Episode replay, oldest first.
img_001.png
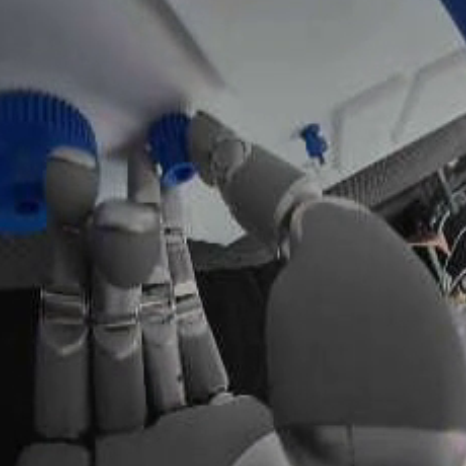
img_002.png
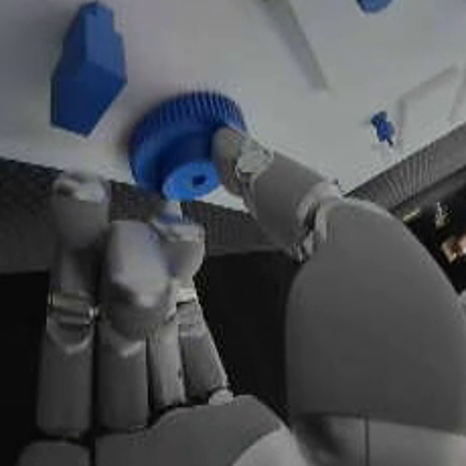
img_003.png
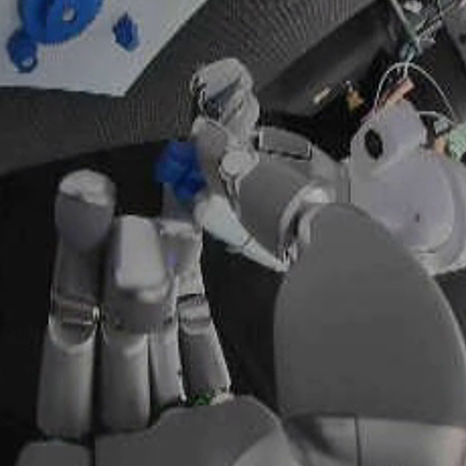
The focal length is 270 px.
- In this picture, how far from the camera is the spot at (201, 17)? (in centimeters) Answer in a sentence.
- In camera coordinates, the spot at (201, 17) has a depth of 27.3 cm.
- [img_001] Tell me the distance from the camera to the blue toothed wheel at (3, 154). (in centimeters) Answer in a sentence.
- The depth of the blue toothed wheel at (3, 154) is 6.9 cm.
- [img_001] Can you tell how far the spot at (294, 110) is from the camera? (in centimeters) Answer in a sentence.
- From the lens, the spot at (294, 110) is about 14.6 cm away.
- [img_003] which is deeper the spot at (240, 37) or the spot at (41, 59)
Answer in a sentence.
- Depth comparison of the spot at (240, 37) and the spot at (41, 59): the farther is the spot at (240, 37).
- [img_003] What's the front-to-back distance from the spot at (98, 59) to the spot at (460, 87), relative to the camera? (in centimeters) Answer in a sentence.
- The range offset of the spot at (460, 87) beyond the spot at (98, 59) is 63.3 cm.
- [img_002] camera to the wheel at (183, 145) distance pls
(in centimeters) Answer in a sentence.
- The distance from the camera to the wheel at (183, 145) is 11.6 cm.
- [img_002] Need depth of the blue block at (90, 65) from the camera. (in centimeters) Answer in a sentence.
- Seen from the camera, the blue block at (90, 65) lies at a depth of 5.4 cm.
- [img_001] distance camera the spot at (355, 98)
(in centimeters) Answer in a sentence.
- The range from the camera to the spot at (355, 98) is 15.3 cm.
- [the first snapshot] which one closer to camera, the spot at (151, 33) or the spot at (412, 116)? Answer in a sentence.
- Depth-wise, of the spot at (151, 33) and the spot at (412, 116), the nearer is the spot at (151, 33).
